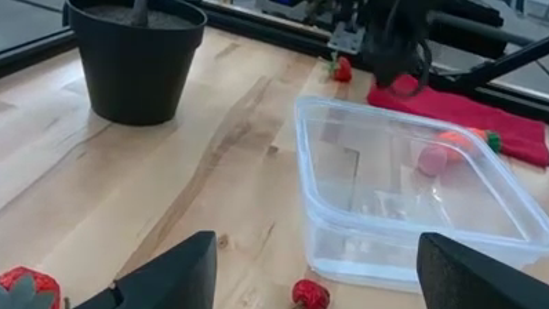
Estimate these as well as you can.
**If the potted plant were slid left in the camera's view with the gripper held still, would the two get closer?**
no

**If this photo were placed immediately to the left of another photo, would the potted plant be closer to the join than to this photo's outer edge?**
no

